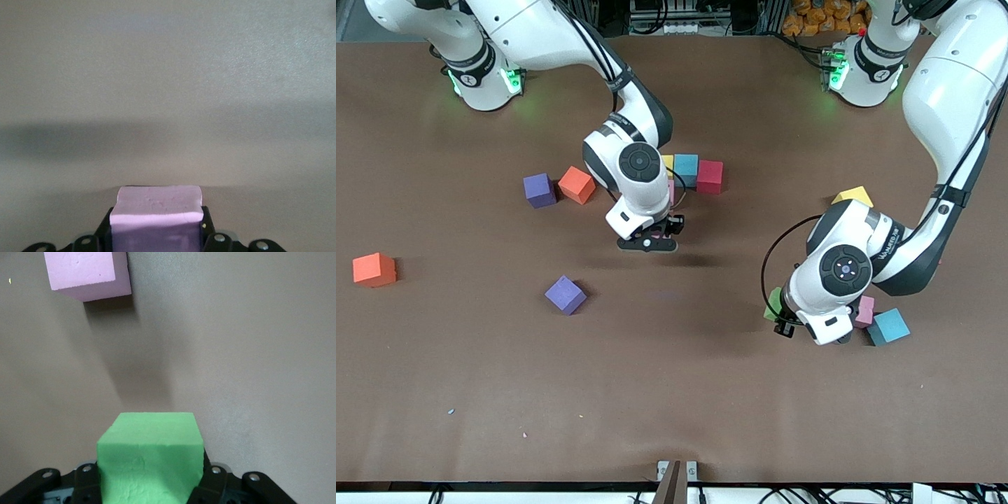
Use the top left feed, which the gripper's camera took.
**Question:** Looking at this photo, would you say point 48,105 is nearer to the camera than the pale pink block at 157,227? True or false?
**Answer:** False.

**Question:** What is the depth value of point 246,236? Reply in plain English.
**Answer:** In this image, the depth of point 246,236 is roughly 0.192 m.

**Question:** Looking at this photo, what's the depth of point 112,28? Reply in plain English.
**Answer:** Judging by eye, point 112,28 is 0.176 m from the camera.

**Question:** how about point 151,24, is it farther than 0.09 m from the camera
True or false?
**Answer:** True.

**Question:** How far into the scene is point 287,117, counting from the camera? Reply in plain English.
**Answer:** Point 287,117 appears at a camera distance of 0.179 m.

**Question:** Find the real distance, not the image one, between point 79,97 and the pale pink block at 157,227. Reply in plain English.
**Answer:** The real-world distance between point 79,97 and the pale pink block at 157,227 is approximately 0.115 m.

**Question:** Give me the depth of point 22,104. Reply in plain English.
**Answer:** Point 22,104 has a depth from the camera of 0.186 m.

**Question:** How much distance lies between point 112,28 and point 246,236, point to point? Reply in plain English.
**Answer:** From point 112,28 to point 246,236 it is 0.200 m.

